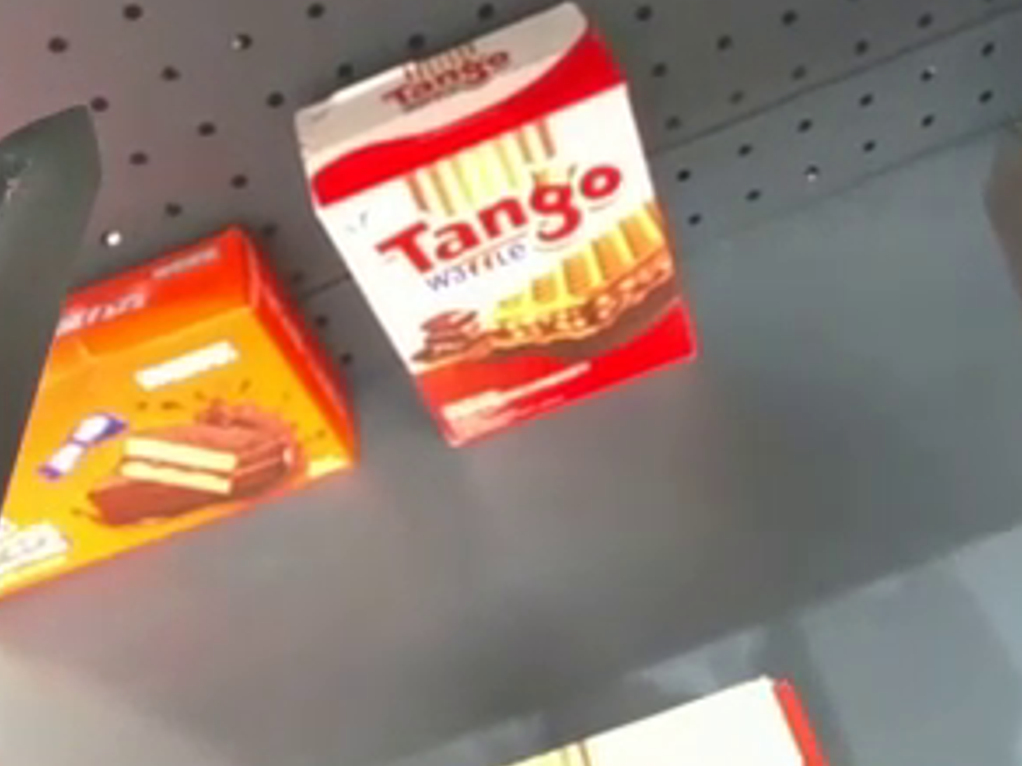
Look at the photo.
What would you say the width of the red-and-white cardboard wafer box @ (x=488, y=204) is? [centimeters] Leave out the unit. 8.7
From this vantage point, how far off is the orange box @ (x=190, y=414)? [centimeters] Leave out the unit. 35.7
